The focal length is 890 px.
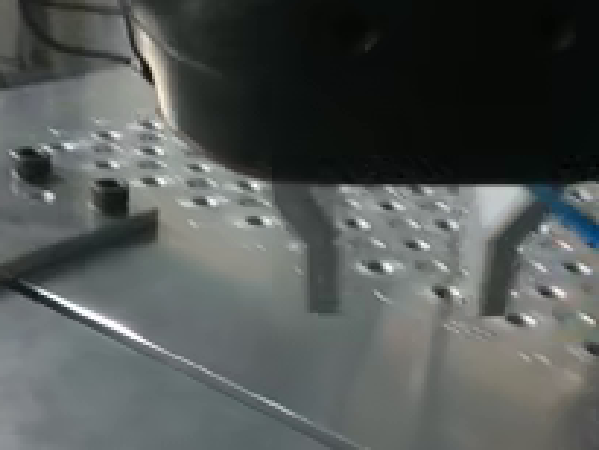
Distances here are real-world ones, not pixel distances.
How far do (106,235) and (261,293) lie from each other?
0.148 feet

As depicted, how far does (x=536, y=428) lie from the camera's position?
0.558 feet

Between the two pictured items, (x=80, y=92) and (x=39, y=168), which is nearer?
(x=39, y=168)

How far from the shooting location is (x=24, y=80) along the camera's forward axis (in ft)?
6.841

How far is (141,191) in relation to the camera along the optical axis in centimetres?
26.2

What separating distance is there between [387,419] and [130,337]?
0.057 metres

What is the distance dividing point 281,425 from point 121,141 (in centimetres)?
16.2

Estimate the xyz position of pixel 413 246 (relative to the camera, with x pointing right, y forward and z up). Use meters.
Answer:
(0.032, 0.246, -0.006)

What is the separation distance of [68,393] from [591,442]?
0.100 metres

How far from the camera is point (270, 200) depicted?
0.874ft

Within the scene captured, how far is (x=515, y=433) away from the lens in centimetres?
16.8

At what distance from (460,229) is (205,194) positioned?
7.6 centimetres

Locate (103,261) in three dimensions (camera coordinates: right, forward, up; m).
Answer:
(-0.048, 0.218, -0.009)

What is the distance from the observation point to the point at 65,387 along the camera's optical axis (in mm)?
169

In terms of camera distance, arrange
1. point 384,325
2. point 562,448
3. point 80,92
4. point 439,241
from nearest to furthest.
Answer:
point 562,448 < point 384,325 < point 439,241 < point 80,92

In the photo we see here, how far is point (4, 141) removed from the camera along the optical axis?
288 millimetres

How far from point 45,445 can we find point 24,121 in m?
0.180

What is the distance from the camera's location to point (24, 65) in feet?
7.056

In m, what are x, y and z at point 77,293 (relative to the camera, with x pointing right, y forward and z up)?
(-0.050, 0.202, -0.015)

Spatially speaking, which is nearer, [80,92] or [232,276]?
[232,276]

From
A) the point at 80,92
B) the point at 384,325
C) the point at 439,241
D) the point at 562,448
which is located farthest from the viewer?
the point at 80,92

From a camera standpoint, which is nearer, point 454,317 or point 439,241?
point 454,317

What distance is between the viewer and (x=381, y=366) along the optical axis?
0.610ft
